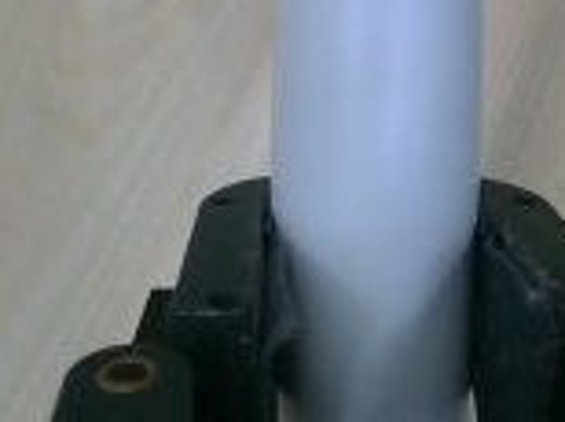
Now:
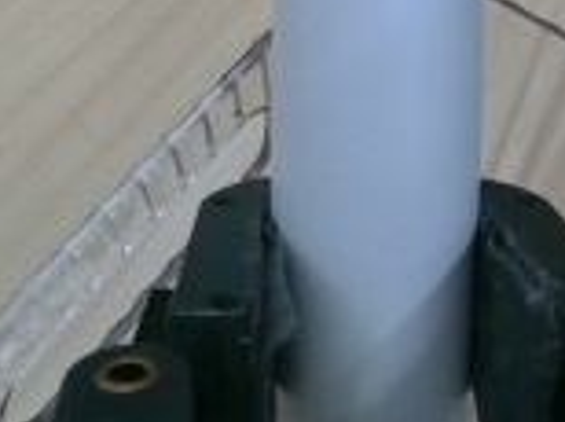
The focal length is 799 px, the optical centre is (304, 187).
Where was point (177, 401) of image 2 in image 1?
on the gripper
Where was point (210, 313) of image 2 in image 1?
on the gripper
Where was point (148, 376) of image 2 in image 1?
on the gripper
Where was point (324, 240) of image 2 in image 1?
moved
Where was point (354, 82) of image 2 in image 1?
moved
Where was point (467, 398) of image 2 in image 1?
on the gripper
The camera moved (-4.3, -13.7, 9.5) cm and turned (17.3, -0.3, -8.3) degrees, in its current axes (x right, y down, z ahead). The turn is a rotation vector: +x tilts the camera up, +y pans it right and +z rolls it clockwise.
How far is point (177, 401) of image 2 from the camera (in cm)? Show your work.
In image 1: it moves with the camera, so can't triangulate
Depth ≈ 6.7 cm
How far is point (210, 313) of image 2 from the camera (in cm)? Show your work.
In image 1: it moves with the camera, so can't triangulate
Depth ≈ 7.3 cm
